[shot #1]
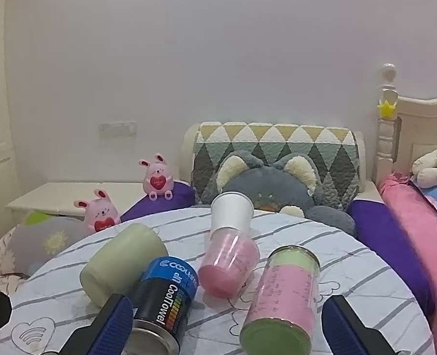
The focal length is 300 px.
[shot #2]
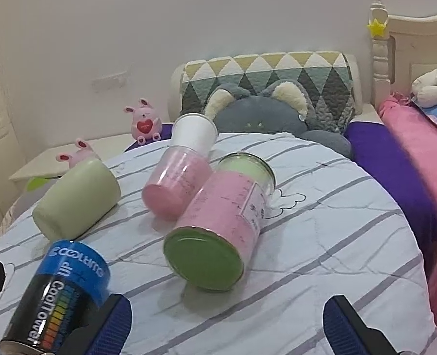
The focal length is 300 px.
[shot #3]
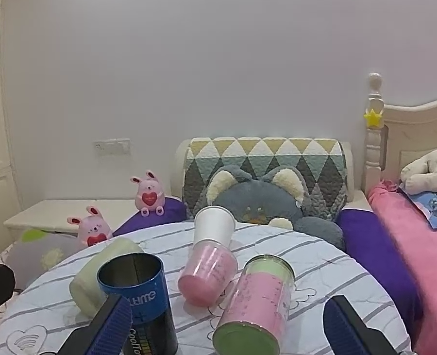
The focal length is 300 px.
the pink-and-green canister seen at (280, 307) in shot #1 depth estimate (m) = 0.24
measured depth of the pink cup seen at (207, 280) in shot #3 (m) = 0.35
